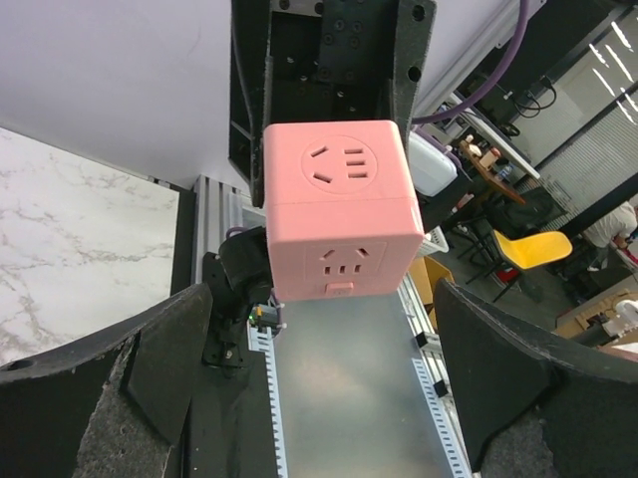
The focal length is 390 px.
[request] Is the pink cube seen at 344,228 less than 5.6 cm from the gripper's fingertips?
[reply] yep
